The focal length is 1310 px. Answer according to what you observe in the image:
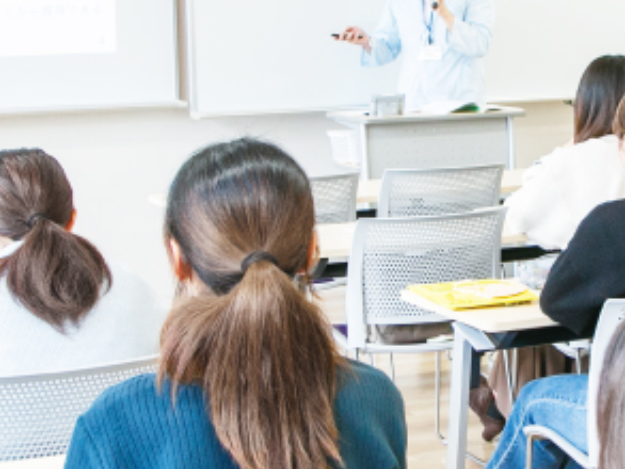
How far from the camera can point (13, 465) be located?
2168 mm

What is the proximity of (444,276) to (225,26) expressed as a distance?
2655mm

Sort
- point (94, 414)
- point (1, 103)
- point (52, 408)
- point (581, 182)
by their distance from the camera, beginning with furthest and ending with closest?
point (1, 103) > point (581, 182) > point (52, 408) > point (94, 414)

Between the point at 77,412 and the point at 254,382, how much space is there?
0.84 m

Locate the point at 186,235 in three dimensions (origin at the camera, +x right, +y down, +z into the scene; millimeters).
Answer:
(-167, 1, 1774)

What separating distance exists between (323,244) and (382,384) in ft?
7.50

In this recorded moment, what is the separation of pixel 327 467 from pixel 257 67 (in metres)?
4.81

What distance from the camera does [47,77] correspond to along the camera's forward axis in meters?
6.05

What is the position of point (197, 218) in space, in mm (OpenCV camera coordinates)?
(-151, -21, 1754)

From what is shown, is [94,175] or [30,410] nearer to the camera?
[30,410]

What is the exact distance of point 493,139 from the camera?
5815 millimetres

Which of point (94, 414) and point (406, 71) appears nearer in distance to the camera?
point (94, 414)

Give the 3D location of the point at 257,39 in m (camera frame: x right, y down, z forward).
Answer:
(-0.26, -0.93, 6.27)

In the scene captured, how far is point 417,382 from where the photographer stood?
5094 mm

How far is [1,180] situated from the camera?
264cm

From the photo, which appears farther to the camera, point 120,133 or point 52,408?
point 120,133

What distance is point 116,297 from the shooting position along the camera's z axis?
256 centimetres

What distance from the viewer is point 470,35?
6.11 m

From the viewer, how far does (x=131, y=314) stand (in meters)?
2.55

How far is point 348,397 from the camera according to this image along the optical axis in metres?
1.70

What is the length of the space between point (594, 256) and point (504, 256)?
1495mm

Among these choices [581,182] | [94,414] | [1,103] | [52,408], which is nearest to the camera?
[94,414]

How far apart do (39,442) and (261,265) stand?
0.88 metres
